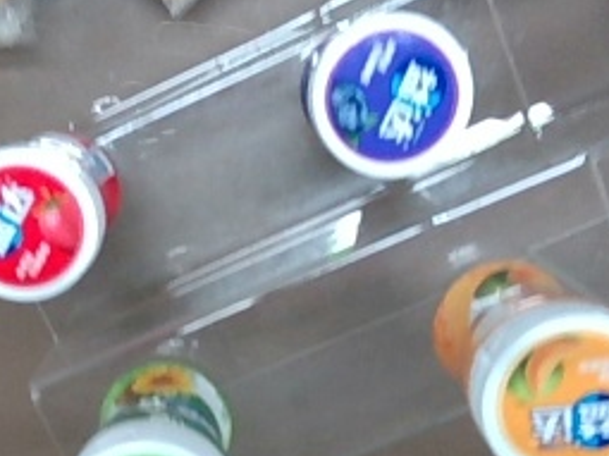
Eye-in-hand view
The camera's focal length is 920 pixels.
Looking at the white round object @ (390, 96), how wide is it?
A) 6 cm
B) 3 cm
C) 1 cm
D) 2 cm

A) 6 cm

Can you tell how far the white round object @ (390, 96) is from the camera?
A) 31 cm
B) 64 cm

A) 31 cm

